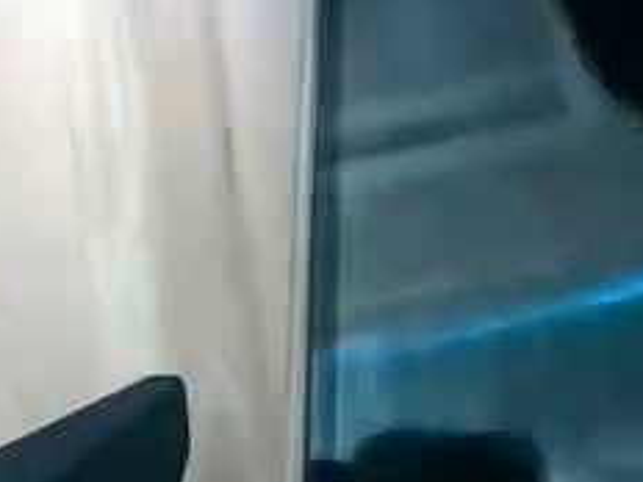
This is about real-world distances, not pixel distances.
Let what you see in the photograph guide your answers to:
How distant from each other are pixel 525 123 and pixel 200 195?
0.05 metres

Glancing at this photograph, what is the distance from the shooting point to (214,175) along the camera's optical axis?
0.458ft

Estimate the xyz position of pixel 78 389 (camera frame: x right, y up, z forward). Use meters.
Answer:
(-0.033, -0.021, 0.131)

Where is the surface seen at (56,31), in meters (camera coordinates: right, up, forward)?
(-0.040, 0.032, 0.150)

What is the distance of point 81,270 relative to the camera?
137 millimetres

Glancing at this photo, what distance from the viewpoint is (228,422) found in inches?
5.03

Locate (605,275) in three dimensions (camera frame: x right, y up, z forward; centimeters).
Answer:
(4.1, -0.5, 12.5)

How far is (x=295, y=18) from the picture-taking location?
147 mm

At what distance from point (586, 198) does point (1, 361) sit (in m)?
0.09

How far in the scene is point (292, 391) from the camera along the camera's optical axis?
0.411 ft

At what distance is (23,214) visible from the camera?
0.460 feet

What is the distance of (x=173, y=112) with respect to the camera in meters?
0.14

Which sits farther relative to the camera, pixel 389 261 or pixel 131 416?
pixel 389 261

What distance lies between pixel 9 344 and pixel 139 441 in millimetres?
46

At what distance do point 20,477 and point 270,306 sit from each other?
5.6 cm

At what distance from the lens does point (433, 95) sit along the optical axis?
5.35 inches

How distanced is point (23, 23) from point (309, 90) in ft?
0.15

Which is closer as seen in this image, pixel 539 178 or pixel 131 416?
pixel 131 416

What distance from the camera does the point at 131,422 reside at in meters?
0.10

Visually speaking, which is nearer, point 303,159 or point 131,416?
point 131,416

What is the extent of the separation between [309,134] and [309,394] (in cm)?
3.8
